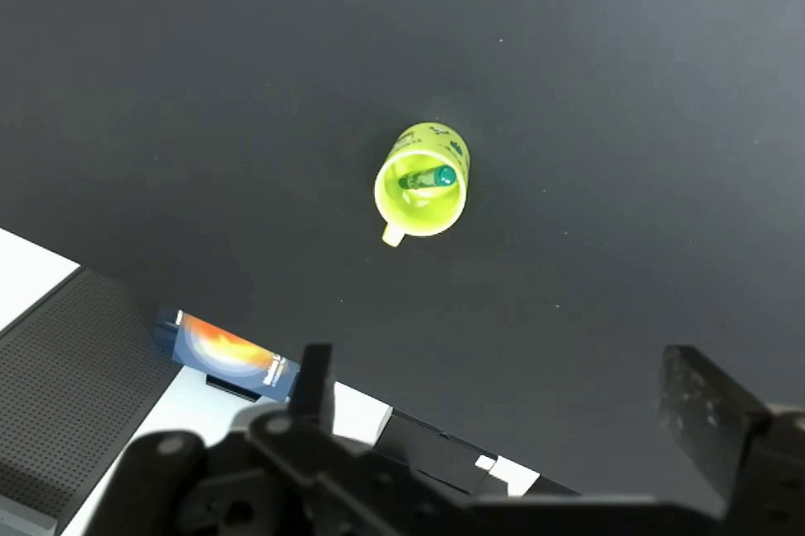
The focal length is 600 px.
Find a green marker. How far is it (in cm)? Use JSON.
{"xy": [437, 178], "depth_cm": 54.7}
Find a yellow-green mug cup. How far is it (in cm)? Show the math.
Location: (429, 146)
Opposite edges: (412, 126), (433, 234)
Apparent span = √((433 - 412)² + (234 - 126)²) = 110 px
Physical span ≈ 11.2 cm
Depth = focal length × physical span / apparent span = 600 × 11.2 / 110 = 61.1 cm
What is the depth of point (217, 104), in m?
0.655
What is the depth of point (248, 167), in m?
0.689
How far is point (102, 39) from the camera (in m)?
0.637
